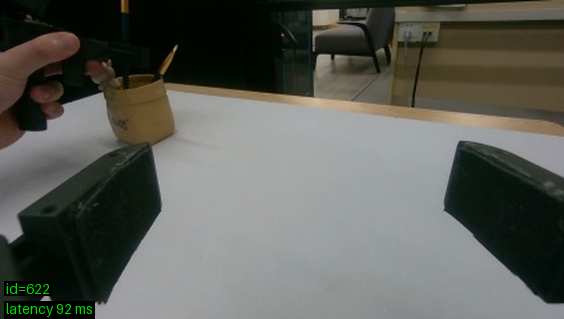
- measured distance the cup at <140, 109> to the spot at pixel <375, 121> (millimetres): 305
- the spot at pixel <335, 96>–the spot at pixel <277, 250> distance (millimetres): 2617
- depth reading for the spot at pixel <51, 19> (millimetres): 1028
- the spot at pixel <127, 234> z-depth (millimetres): 73
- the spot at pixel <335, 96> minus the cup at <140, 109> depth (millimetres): 2340
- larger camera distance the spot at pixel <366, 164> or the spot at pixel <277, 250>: spot at pixel <366, 164>
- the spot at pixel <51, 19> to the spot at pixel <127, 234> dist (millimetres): 1342
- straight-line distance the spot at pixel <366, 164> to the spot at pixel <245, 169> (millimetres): 128
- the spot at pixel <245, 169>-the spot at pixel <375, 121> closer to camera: spot at pixel <245, 169>
